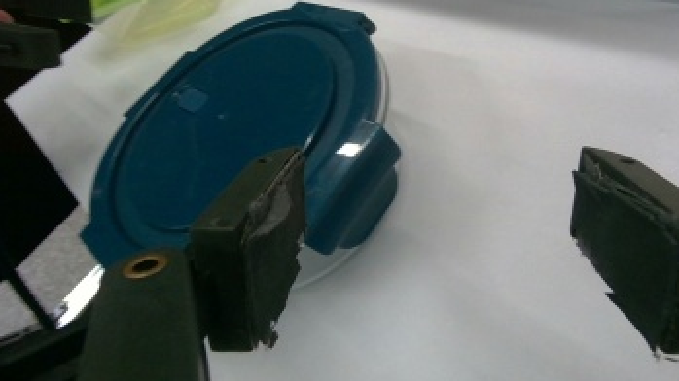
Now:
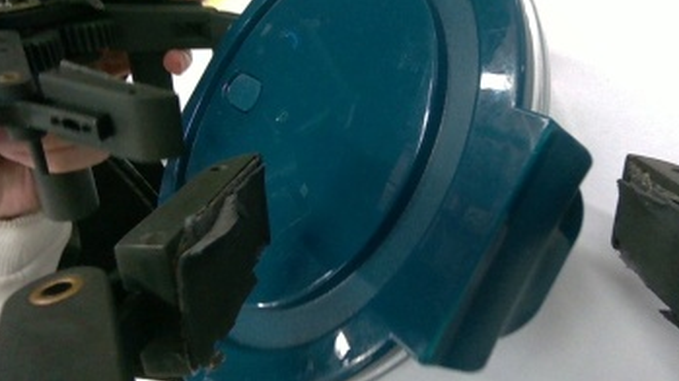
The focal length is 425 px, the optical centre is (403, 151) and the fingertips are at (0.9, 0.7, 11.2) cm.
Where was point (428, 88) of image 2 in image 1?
[323, 110]
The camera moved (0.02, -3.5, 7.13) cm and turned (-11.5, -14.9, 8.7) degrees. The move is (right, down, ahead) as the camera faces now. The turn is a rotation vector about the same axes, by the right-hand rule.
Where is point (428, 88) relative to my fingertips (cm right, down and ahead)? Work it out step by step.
Same point in image 1: (323, 110)
Lens distortion: small
Without the rotation = (323, 110) rotated by (11.5, 14.9, -8.7) degrees = (422, 27)
Disparity in y = 27 − 88 = -61 px
Pixels from centre = 27 − 151 = -124 px
Depth = (focal length × move down − pixels from centre × move ahead) / disparity = (425 × (-3.5) − (-124) × 7.13) / (-61) = (-1487.5 − (-884.12)) / (-61) = -603.38 / (-61) = 9.9 cm
Right of the camera = (x − centre x) × depth / focal length = (428 − 403) × 9.9 / 425 = 0.6 cm
Down from the camera = (y − centre y) × depth / focal length = (88 − 151) × 9.9 / 425 = -1.5 cm
Offset = (right, down, depth) − fingertips = (0.6, -1.5, 9.9) − (0.9, 0.7, 11.2) = (-0.3, -2.2, -1.3) cm
Between the fingers? no
